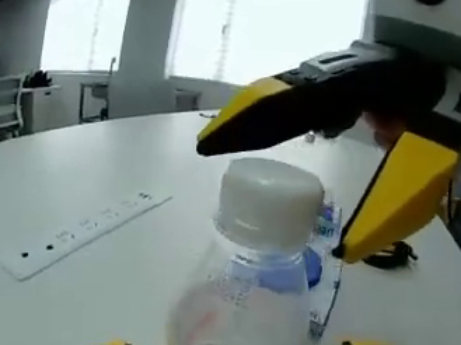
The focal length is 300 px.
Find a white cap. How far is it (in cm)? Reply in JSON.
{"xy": [272, 201], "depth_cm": 7.9}
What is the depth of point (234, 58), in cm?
236.9
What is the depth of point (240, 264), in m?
0.087
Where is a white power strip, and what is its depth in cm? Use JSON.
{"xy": [35, 254], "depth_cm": 27.6}
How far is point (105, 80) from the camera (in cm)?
286.4
